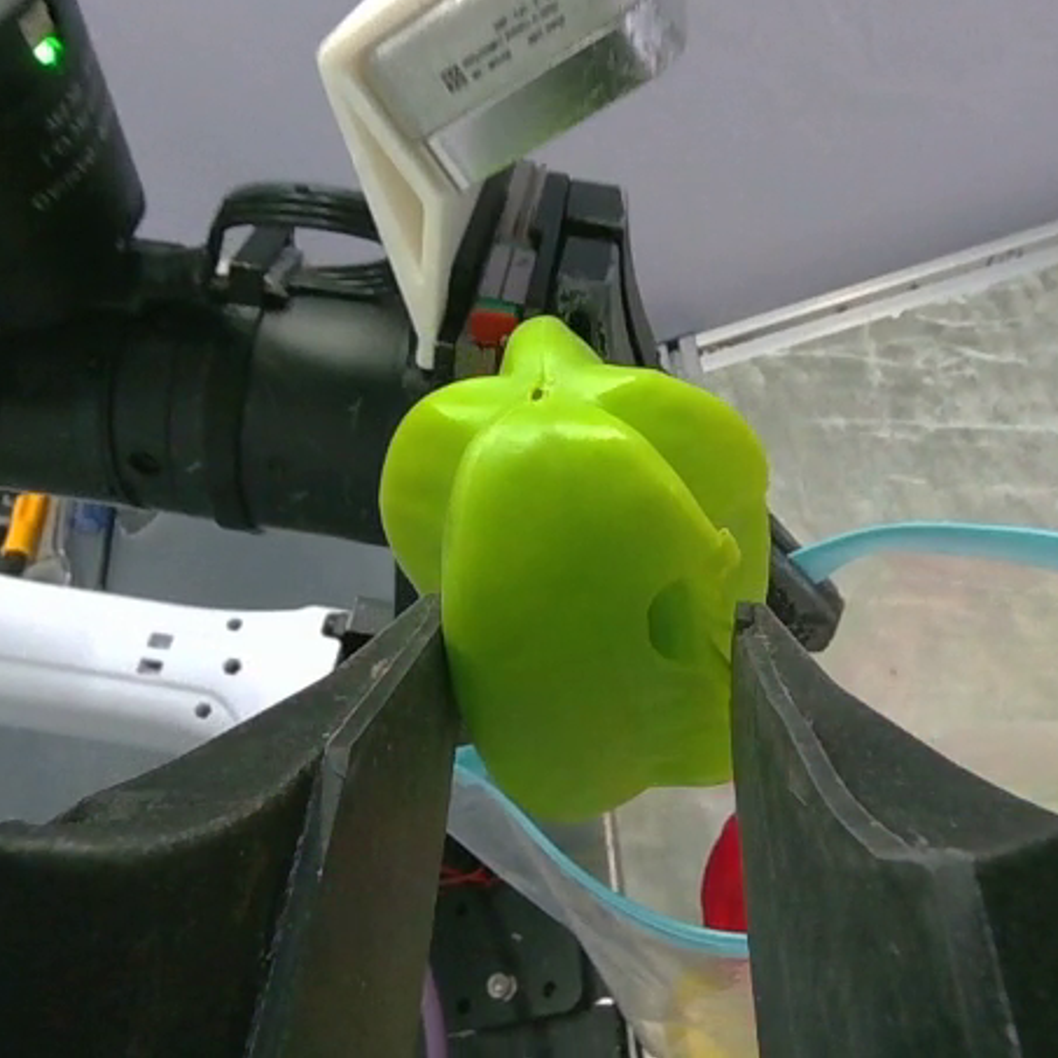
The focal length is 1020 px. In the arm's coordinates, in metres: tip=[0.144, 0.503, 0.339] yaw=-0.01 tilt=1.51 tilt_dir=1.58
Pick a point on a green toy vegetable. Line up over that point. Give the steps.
Green toy vegetable: pixel (571, 470)
Spot straight below the gripper: (596, 622)
Gap right in the image ~ 0.011 m, ignoring height (the point only appears left of the landing spot because of the viewpoint)
Gap up in the image ~ -0.002 m
Image right, in the arm's axes = (cos(yaw), sin(yaw)) = (cos(-0.01), sin(-0.01)) = (1.000, -0.010)
Image up, in the arm's axes = (-sin(yaw), cos(yaw)) = (0.010, 1.000)
Move = gap right * image right + gap up * image up = 0.011 * (1.000, -0.010) + (-0.002) * (0.010, 1.000) = (0.011, -0.002) m
Goal = tip + move = (0.144, 0.503) + (0.011, -0.002) = (0.155, 0.501) m
Distance to move = sqrt(0.011**2 + (-0.002)**2) = 0.011 m
Lined up already (within 0.02 m)? 0.011 < 0.02, so yes
